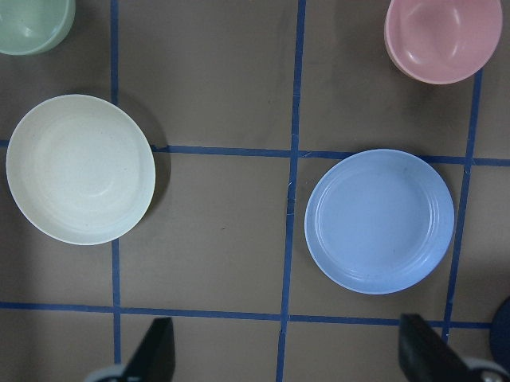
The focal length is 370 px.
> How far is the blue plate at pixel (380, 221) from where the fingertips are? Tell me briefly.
From the fingertips, the distance to the blue plate at pixel (380, 221) comes to 39.5cm.
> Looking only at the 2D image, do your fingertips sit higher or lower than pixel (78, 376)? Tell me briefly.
In the 2D image, the fingertips appear higher than pixel (78, 376).
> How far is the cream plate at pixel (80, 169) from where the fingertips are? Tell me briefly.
From the fingertips, the distance to the cream plate at pixel (80, 169) comes to 44.2cm.
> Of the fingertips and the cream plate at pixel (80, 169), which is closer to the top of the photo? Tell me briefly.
The cream plate at pixel (80, 169) is nearer the top of the photo than the fingertips.
